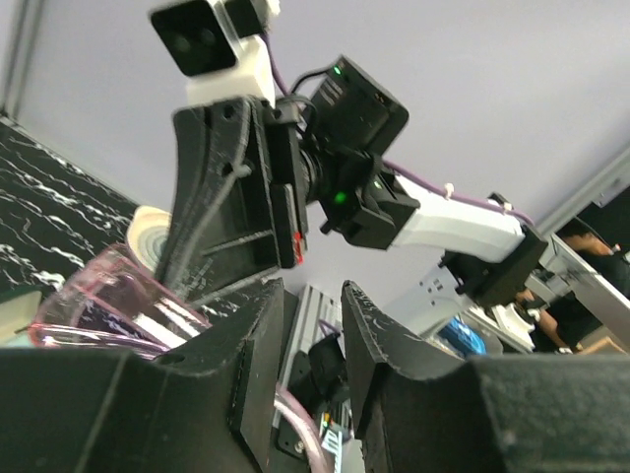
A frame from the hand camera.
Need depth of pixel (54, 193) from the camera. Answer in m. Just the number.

0.67

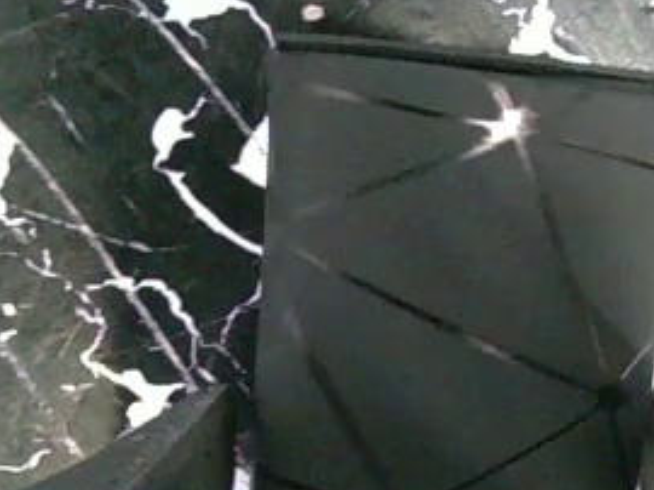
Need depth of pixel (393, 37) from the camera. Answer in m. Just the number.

0.15

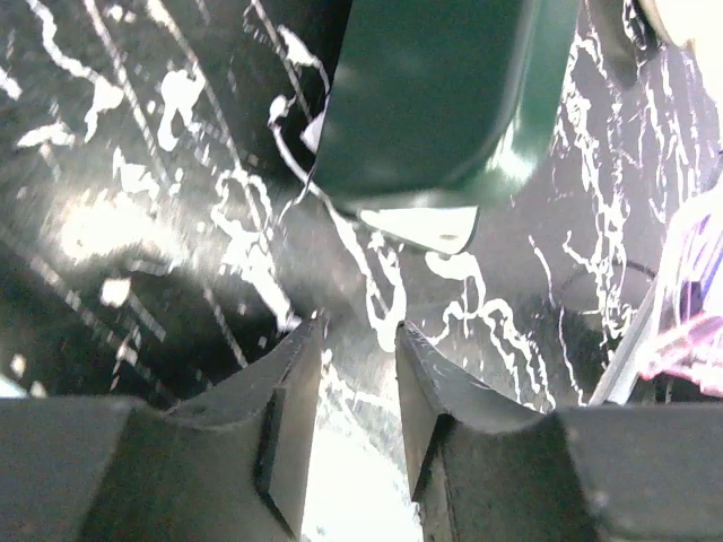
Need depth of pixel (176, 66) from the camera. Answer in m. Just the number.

0.12

